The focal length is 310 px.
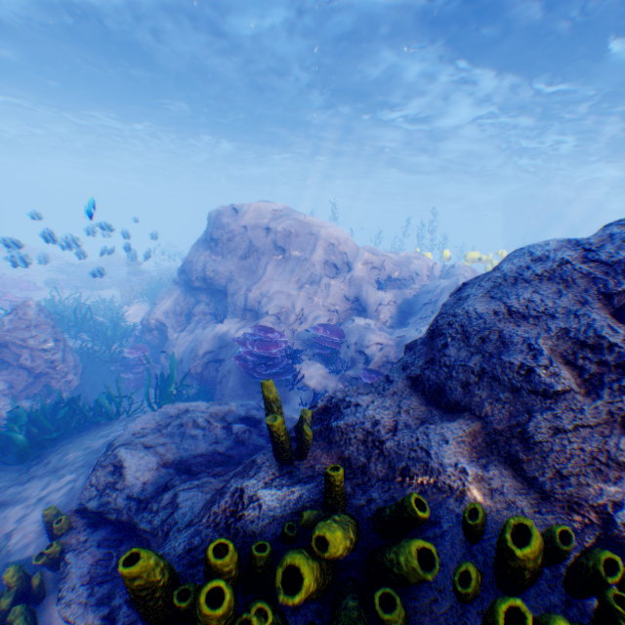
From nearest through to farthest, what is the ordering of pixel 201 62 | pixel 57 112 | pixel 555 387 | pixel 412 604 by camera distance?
pixel 412 604, pixel 555 387, pixel 201 62, pixel 57 112

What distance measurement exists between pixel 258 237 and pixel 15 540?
28.6 ft

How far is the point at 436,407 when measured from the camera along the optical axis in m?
2.56

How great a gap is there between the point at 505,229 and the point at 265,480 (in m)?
51.3

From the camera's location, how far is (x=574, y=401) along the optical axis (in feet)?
6.73

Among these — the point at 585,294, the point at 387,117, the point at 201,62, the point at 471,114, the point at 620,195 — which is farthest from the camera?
the point at 620,195

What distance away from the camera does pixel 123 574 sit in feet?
4.90

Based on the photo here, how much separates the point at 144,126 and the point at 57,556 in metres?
32.5

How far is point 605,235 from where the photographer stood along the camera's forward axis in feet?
8.61

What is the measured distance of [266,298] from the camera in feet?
31.9

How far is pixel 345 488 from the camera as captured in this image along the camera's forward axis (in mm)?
2031

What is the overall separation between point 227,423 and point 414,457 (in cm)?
327

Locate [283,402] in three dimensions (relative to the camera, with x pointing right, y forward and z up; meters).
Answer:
(-0.63, 6.87, -1.99)

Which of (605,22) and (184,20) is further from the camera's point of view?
(184,20)

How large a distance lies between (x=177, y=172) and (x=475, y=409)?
53.9 m

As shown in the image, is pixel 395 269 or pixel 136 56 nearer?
pixel 395 269

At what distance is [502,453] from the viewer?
7.02 feet

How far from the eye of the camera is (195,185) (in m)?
57.5

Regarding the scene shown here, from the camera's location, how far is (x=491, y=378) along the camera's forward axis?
7.64 ft

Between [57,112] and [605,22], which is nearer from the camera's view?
[605,22]

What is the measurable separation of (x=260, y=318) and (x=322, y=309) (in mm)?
1920

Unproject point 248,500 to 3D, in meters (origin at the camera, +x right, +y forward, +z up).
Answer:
(-0.43, 2.12, -1.28)

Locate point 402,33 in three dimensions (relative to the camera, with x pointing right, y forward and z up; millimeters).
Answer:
(3561, 12320, 10992)
